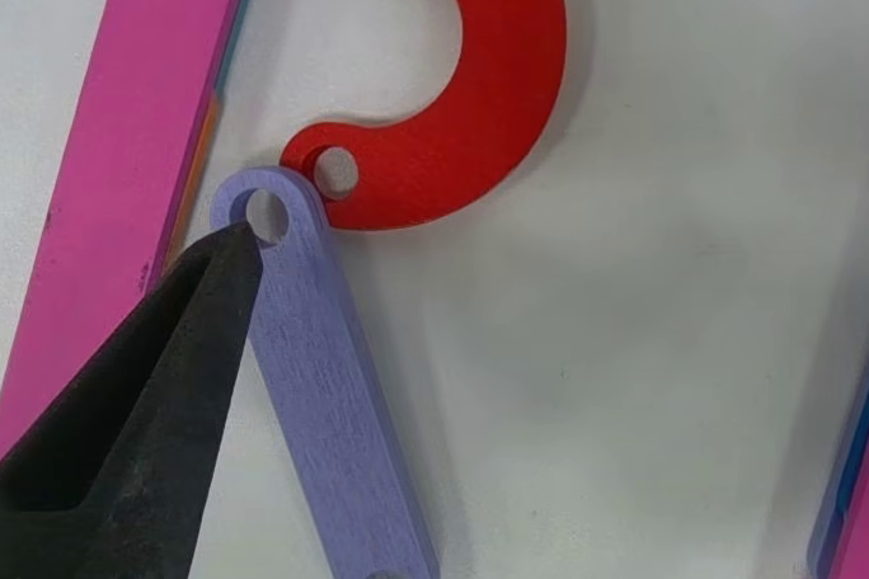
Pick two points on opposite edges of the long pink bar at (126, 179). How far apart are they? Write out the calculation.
Actual size ~ 2.1 cm
Edge pixels: (61, 162), (187, 196)
Size in the image = sqrt((187 - 61)**2 + (196 - 162)**2) = 131 px
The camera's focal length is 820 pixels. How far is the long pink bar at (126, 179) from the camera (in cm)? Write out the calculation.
Depth = focal length * actual size / size in the image = 820 * 2.1 / 131 = 13.1 cm
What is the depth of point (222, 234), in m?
0.112
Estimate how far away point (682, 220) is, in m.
0.151
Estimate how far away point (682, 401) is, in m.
0.154
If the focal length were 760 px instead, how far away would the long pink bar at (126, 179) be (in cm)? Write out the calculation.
Depth = focal length * actual size / size in the image = 760 * 2.1 / 131 = 12.2 cm
